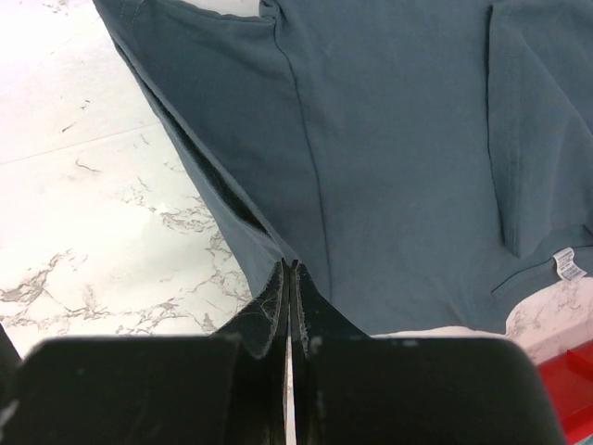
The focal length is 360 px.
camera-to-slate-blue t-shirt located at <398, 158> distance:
258 millimeters
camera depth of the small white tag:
329 millimeters
